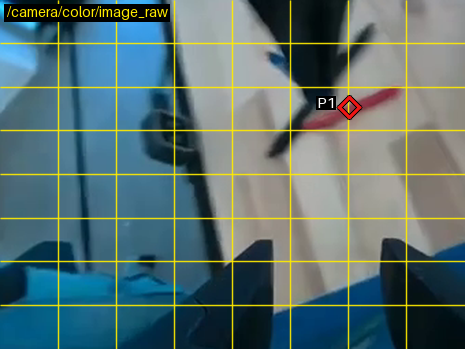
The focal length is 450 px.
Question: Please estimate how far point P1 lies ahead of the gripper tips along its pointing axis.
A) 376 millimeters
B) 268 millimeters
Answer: B

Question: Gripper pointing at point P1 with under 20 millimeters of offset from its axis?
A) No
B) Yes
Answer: A

